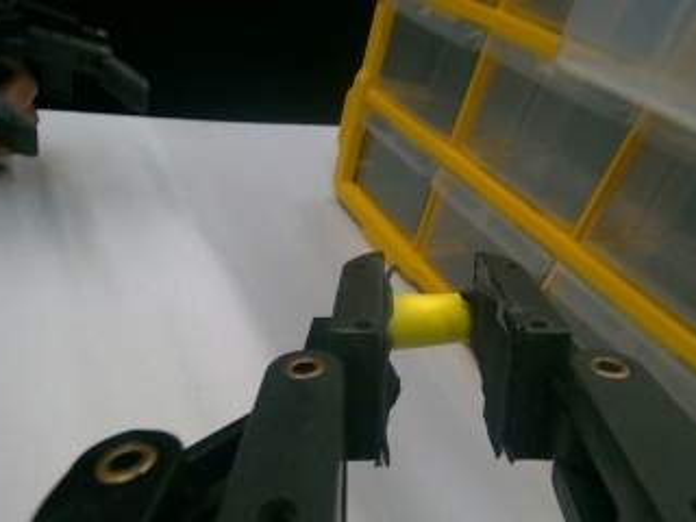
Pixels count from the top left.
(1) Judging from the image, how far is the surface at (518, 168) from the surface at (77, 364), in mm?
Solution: 287 mm
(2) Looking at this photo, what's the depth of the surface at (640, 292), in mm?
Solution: 234 mm
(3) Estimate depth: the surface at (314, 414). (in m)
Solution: 0.061 m
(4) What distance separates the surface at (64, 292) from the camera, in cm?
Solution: 31.8 cm
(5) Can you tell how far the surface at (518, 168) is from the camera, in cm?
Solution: 29.7 cm
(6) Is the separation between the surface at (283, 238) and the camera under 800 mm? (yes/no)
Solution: yes
